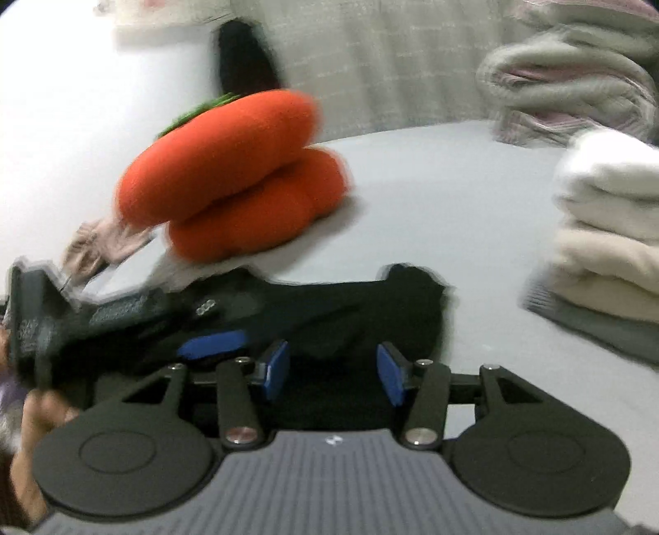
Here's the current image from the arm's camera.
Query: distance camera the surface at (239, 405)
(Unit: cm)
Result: 6.8
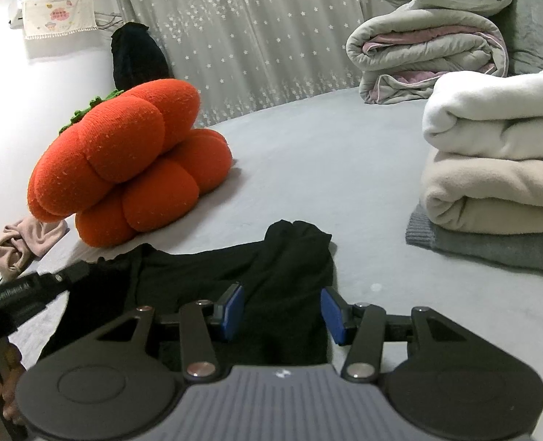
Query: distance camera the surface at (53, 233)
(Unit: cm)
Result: 58.3
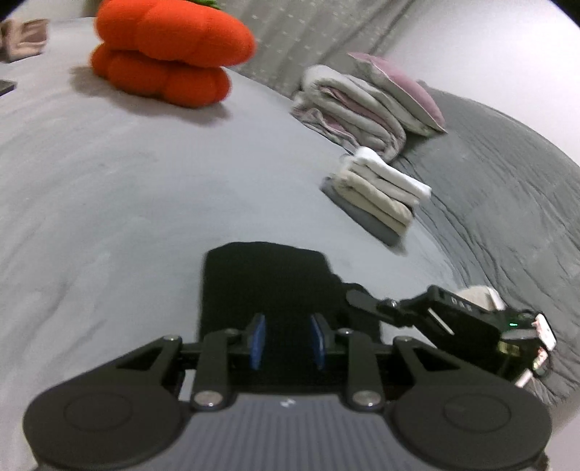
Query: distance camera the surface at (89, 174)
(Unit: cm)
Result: 21.2
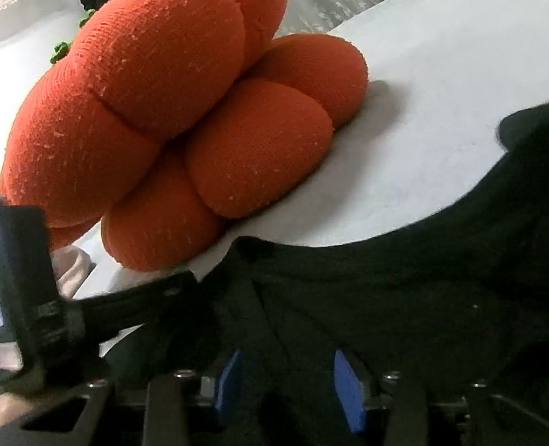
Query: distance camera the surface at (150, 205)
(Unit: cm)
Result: 31.1
